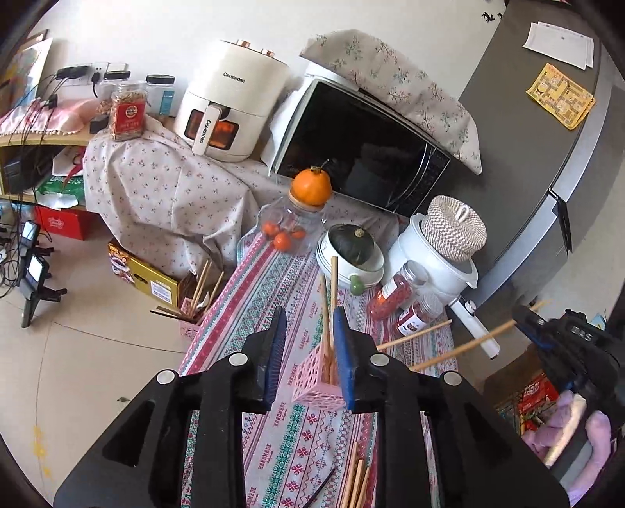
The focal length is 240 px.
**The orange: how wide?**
8.3 cm.

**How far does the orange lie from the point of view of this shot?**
47.1 cm.

